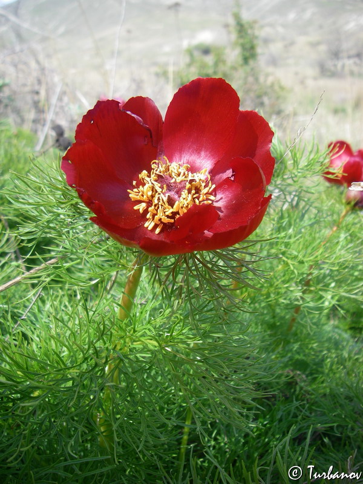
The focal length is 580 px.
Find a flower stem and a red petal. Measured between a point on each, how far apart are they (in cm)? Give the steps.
Flower stem: pixel (111, 366), depth ≈ 21.8 cm
Red petal: pixel (200, 122), depth ≈ 22.4 cm
Offset in the image plane ≈ 9.8 cm
Depth offset = 22.4 − 21.8 = 0.6 cm
Distance = √(offset in the image plane² + depth offset²) = √(9.8² + 0.6²) = 9.8 cm
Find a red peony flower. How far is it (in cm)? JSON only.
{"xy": [174, 169], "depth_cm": 22.0}
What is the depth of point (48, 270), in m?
0.218
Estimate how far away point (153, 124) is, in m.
0.222
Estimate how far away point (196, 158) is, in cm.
22.8
